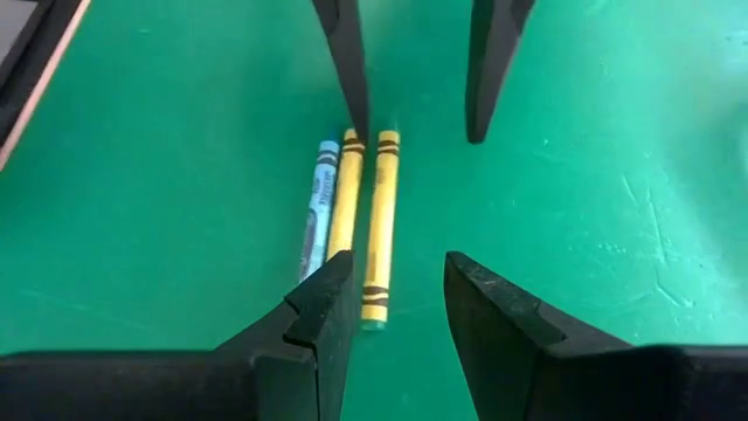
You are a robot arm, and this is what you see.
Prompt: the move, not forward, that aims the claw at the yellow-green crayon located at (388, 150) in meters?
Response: left by 0.004 metres / up by 0.023 metres

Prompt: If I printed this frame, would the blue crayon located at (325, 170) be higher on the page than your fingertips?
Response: yes

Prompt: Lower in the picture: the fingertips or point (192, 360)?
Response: point (192, 360)

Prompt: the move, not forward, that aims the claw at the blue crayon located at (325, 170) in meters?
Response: left by 0.029 metres / up by 0.017 metres

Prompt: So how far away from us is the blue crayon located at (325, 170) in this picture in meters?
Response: 0.149 metres

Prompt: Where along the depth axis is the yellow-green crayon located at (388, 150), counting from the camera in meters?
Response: 0.154 metres

